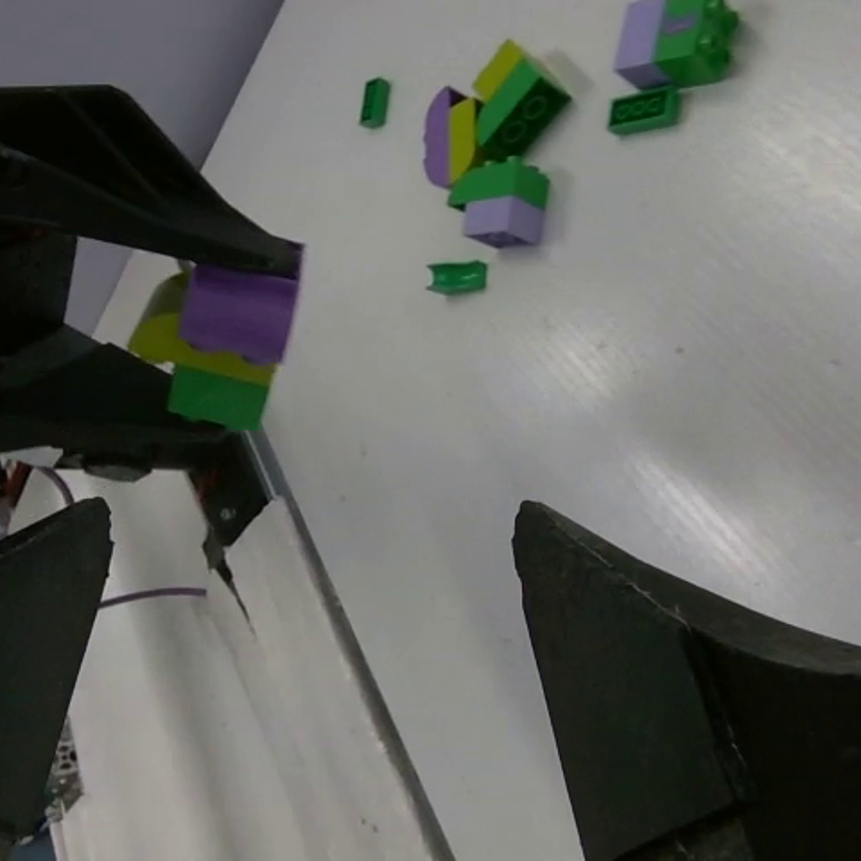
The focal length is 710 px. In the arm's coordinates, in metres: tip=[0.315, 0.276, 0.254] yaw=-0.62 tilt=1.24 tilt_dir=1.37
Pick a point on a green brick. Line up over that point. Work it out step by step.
Green brick: pixel (653, 108)
Going straight down, the gripper lands at: (751, 530)
Gap right in the image ≈ -0.022 m
Gap up in the image ≈ 0.204 m
Image right, in the arm's axes = (cos(yaw), sin(yaw)) = (cos(-0.62), sin(-0.62)) = (0.814, -0.581)
Image up, in the arm's axes = (-sin(yaw), cos(yaw)) = (0.581, 0.814)
Move = gap right × image right + gap up × image up = -0.022 × (0.814, -0.581) + 0.204 × (0.581, 0.814) = (0.101, 0.179) m
Goal = tip + move = (0.315, 0.276) + (0.101, 0.179) = (0.416, 0.455) m
Length of the move = √(0.101² + 0.179²) = 0.206 m
Lined up before moving (within 0.02 m)? 0.206 ≥ 0.02, so no
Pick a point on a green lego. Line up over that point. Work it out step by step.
Green lego: pixel (513, 178)
Going straight down, the gripper lands at: (751, 530)
Gap right in the image ≈ -0.088 m
Gap up in the image ≈ 0.187 m
Image right, in the arm's axes = (cos(yaw), sin(yaw)) = (cos(-0.62), sin(-0.62)) = (0.814, -0.581)
Image up, in the arm's axes = (-sin(yaw), cos(yaw)) = (0.581, 0.814)
Move = gap right × image right + gap up × image up = -0.088 × (0.814, -0.581) + 0.187 × (0.581, 0.814) = (0.037, 0.203) m
Goal = tip + move = (0.315, 0.276) + (0.037, 0.203) = (0.352, 0.479) m
Length of the move = √(0.037² + 0.203²) = 0.206 m
Lined up before moving (within 0.02 m)? 0.206 ≥ 0.02, so no
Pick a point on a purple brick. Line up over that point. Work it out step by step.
Purple brick: pixel (503, 223)
Going straight down, the gripper lands at: (751, 530)
Gap right in the image ≈ -0.097 m
Gap up in the image ≈ 0.165 m
Image right, in the arm's axes = (cos(yaw), sin(yaw)) = (cos(-0.62), sin(-0.62)) = (0.814, -0.581)
Image up, in the arm's axes = (-sin(yaw), cos(yaw)) = (0.581, 0.814)
Move = gap right × image right + gap up × image up = -0.097 × (0.814, -0.581) + 0.165 × (0.581, 0.814) = (0.017, 0.191) m
Goal = tip + move = (0.315, 0.276) + (0.017, 0.191) = (0.332, 0.467) m
Length of the move = √(0.017² + 0.191²) = 0.192 m
Lined up before moving (within 0.02 m)? 0.192 ≥ 0.02, so no
